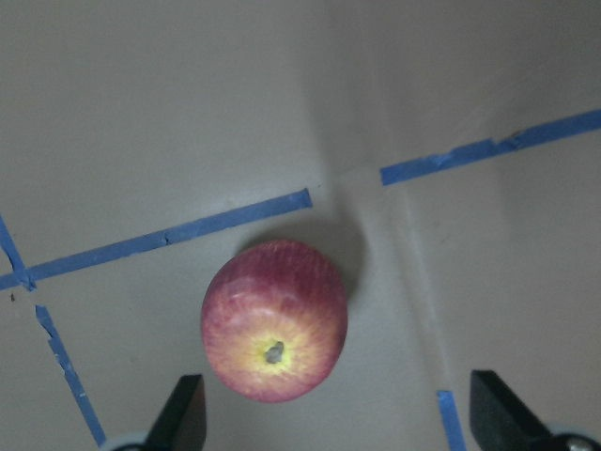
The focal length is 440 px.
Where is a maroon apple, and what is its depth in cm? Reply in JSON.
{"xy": [274, 305], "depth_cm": 19.8}
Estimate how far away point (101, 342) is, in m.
0.287
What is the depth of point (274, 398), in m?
0.211
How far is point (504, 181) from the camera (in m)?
0.228
